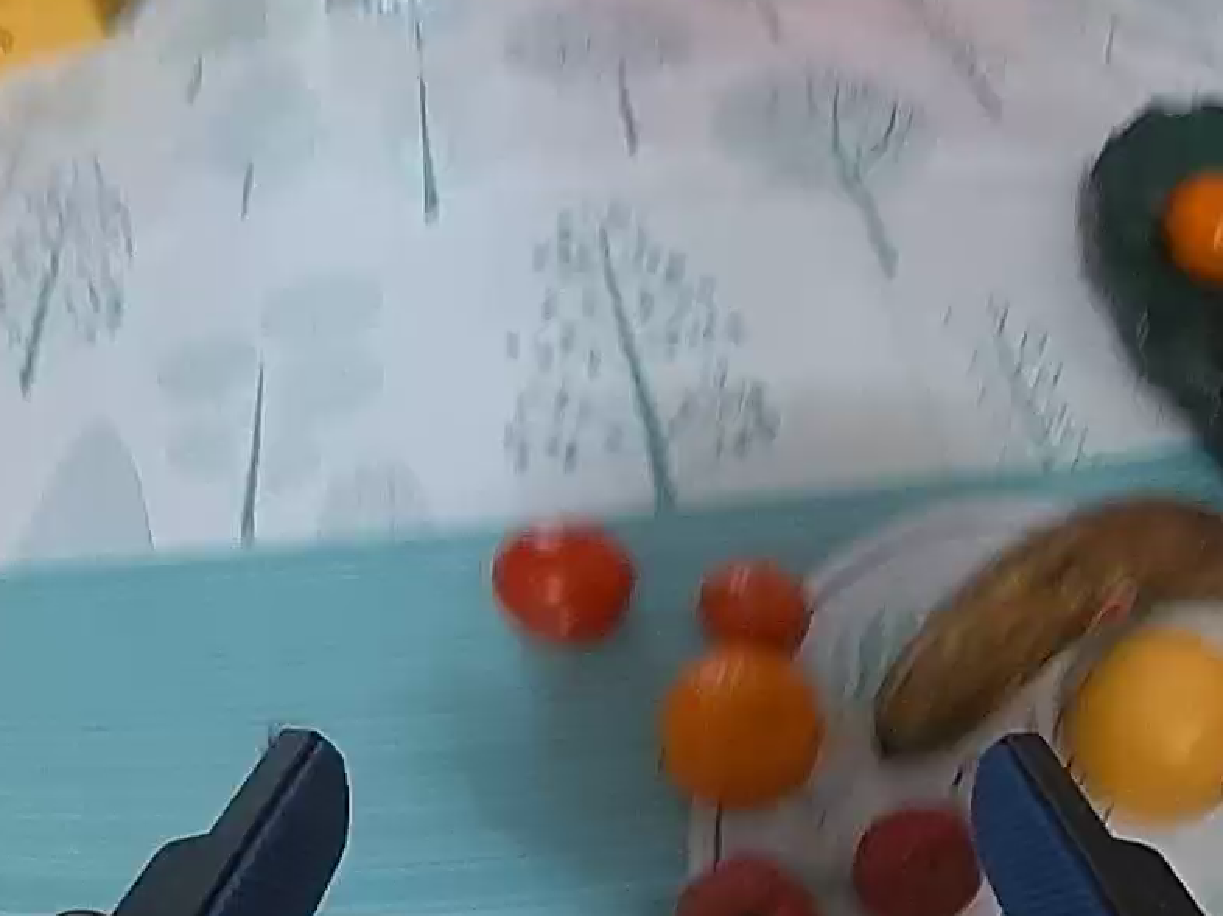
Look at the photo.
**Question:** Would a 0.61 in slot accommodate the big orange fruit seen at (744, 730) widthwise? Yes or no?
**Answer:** no

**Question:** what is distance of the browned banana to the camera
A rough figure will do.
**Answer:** 9 in

